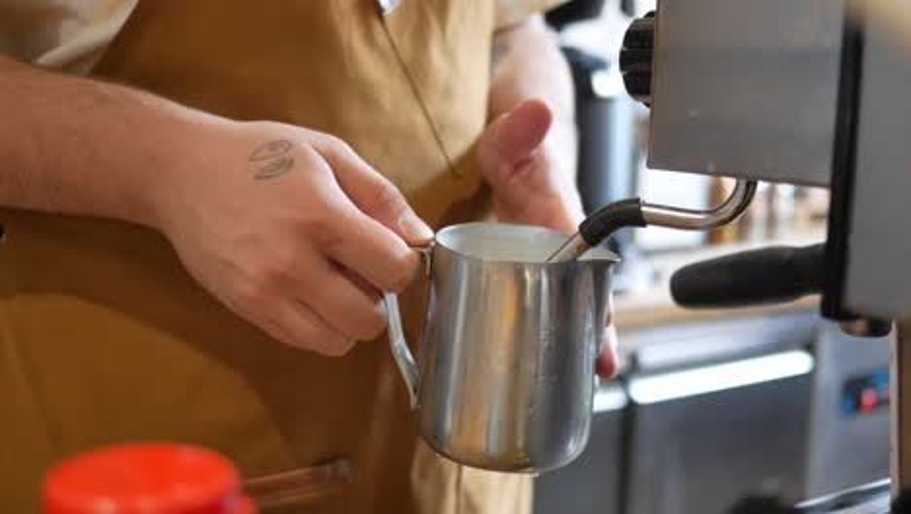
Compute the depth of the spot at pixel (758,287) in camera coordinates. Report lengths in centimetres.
About 80.6 centimetres.
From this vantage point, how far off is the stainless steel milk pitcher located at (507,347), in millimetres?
Close to 833 millimetres.
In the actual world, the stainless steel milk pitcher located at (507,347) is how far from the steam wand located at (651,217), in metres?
Estimated: 0.103 metres.
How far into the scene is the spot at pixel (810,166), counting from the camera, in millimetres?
I'd estimate 729 millimetres.
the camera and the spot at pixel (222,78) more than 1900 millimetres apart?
No
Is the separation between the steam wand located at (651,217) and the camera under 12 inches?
No
